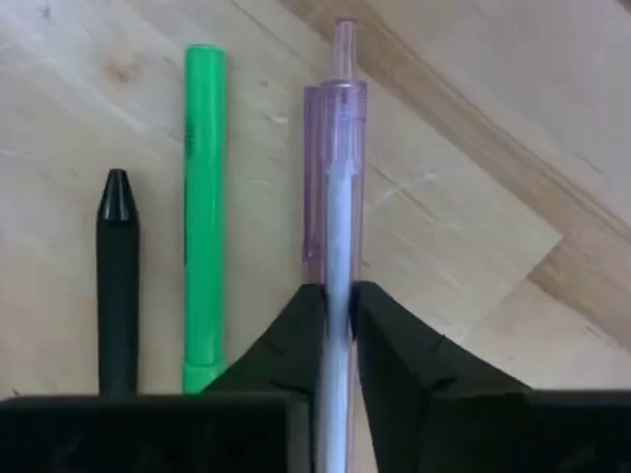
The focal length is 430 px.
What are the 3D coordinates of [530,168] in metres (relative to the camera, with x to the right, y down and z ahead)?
(0.050, -0.016, 0.101)

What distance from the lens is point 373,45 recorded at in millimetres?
95

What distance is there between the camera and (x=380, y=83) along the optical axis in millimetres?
97

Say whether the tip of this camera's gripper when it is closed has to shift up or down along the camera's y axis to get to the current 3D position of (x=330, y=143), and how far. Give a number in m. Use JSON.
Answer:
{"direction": "up", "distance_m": 0.039}

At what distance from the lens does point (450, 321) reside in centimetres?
11.2

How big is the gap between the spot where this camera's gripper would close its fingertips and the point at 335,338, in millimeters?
8

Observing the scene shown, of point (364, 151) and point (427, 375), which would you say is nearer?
point (427, 375)

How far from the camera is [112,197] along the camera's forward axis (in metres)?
0.099

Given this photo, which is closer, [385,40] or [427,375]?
[427,375]

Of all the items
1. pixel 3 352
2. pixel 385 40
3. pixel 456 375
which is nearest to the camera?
pixel 456 375

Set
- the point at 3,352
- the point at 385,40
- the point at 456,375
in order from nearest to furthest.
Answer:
the point at 456,375
the point at 385,40
the point at 3,352

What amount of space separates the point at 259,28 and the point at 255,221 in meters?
0.044

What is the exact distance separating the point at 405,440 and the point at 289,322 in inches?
1.13

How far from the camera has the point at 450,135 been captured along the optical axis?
100 millimetres

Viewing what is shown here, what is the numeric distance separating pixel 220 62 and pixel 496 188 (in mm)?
70

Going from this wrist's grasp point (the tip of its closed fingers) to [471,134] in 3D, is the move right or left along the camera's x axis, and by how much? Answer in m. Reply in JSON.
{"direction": "right", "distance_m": 0.028}

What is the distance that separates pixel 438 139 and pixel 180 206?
0.064 m

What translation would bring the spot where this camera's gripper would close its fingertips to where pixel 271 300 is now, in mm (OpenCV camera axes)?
(-19, -2, 2)

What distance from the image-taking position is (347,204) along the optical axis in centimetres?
10.1

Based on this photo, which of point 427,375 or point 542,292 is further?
point 542,292

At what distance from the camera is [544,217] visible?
0.104 meters

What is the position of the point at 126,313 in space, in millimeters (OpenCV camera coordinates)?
(-48, 19, 107)

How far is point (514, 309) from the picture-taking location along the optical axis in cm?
11.0

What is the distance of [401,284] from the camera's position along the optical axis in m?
0.109

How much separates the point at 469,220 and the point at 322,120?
0.140 feet

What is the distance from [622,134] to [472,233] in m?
0.039

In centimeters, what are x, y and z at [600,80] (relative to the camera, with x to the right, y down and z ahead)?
(6.3, -3.5, 9.6)
